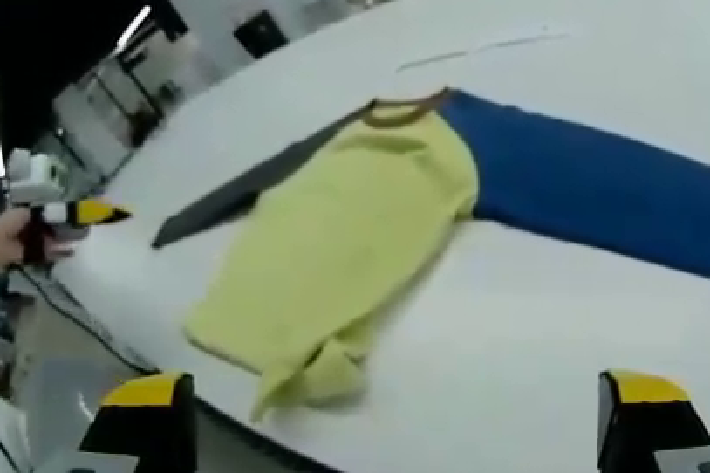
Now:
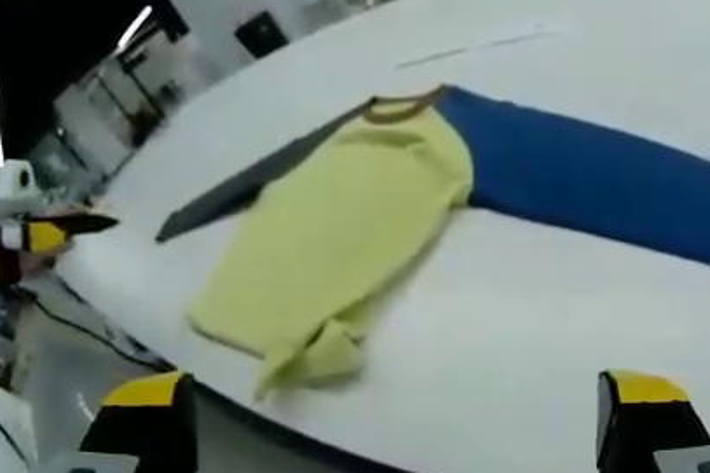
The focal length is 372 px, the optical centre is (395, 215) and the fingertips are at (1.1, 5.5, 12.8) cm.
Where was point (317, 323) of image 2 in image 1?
[317, 342]
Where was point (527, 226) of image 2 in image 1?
[535, 239]
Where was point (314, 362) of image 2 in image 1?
[313, 383]
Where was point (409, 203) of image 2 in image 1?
[411, 213]
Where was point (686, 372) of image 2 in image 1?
[690, 380]
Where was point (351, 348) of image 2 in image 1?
[351, 368]
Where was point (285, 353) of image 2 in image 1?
[283, 372]
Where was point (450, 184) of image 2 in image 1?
[455, 193]
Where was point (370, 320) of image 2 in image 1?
[371, 339]
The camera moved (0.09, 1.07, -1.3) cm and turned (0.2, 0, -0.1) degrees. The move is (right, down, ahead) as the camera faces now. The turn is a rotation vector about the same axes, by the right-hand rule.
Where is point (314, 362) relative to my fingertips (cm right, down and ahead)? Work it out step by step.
In image 1: (313, 383)
Lens distortion: too large to triangulate
Depth ≈ 25.5 cm
Right of the camera ≈ -5.9 cm
Down from the camera ≈ 10.8 cm
Offset = (right, down, depth) - fingertips = (-5.9, 10.8, 25.5) - (1.1, 5.5, 12.8) = (-7.0, 5.3, 12.7) cm
Would the fingertips close on that exact spot? no
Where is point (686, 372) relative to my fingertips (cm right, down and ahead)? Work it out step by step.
In image 1: (690, 380)
Lens distortion: too large to triangulate
Depth ≈ 14.9 cm
Right of the camera ≈ 16.7 cm
Down from the camera ≈ 9.0 cm
Offset = (right, down, depth) - fingertips = (16.7, 9.0, 14.9) - (1.1, 5.5, 12.8) = (15.6, 3.5, 2.1) cm
Would the fingertips close on that exact spot? no
